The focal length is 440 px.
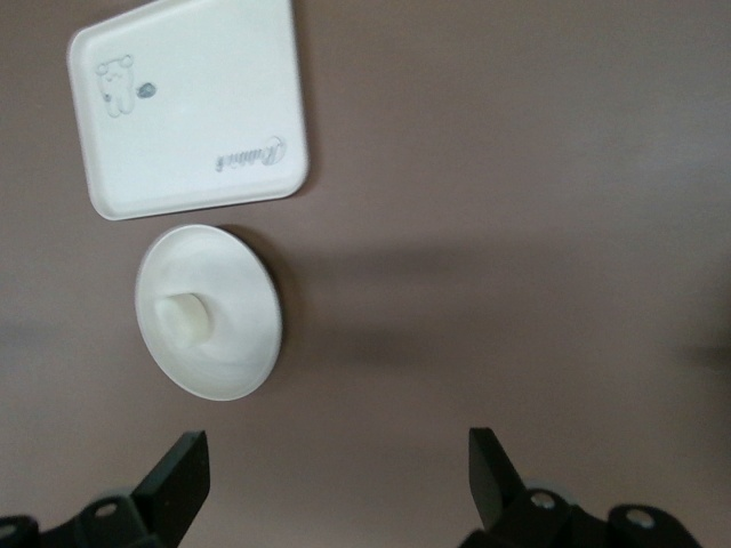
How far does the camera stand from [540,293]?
1.215 feet

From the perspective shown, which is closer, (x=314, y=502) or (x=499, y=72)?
(x=499, y=72)

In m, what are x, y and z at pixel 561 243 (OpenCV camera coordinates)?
(0.157, -0.026, 0.358)

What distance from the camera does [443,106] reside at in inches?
14.84

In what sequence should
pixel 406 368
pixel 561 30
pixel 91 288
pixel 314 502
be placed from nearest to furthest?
pixel 561 30, pixel 406 368, pixel 314 502, pixel 91 288

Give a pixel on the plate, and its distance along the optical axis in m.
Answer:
(235, 343), 0.498 m

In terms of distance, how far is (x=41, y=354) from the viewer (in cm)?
65.0

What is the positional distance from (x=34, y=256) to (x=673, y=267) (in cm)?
76.3

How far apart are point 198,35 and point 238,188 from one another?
16.2 cm

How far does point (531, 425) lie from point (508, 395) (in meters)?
0.032

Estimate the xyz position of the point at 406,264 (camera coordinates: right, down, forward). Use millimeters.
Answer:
(35, -11, 412)

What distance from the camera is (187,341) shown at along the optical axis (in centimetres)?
49.9

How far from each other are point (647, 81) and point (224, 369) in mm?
484

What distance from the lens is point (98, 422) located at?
624 millimetres

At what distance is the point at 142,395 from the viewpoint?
58.0 centimetres

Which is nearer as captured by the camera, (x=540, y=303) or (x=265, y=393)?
(x=540, y=303)

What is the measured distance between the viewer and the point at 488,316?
39.0 centimetres

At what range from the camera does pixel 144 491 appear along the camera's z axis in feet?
0.374
